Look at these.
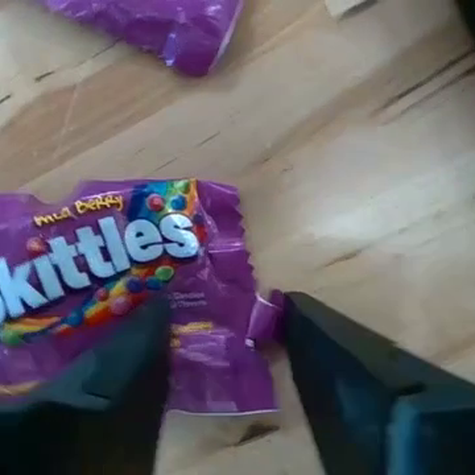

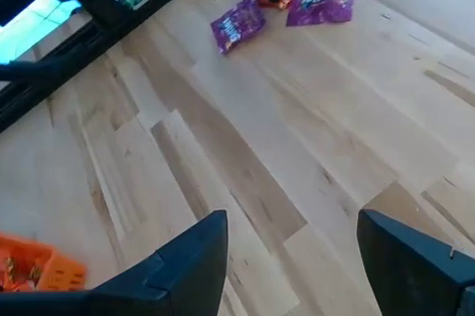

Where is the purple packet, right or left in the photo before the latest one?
Left
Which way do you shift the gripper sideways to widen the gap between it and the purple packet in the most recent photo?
Left
